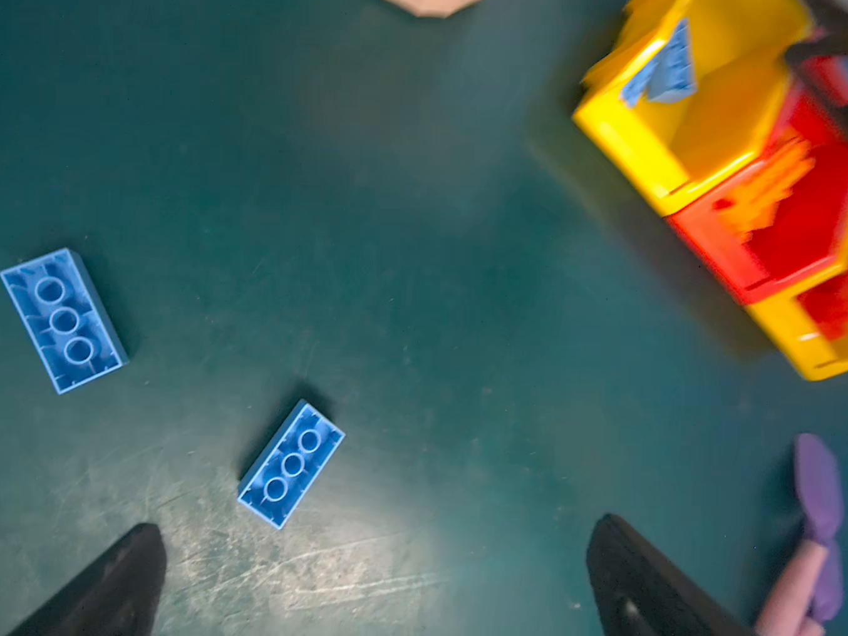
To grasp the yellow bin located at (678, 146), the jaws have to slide right.
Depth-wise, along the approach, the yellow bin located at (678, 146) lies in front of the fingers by 0.325m.
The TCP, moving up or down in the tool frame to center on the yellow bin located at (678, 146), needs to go 0.034m up.
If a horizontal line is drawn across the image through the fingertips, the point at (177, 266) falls above it.
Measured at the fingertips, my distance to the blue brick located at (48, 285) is 0.220m.
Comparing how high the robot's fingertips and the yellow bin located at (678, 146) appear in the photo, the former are lower.
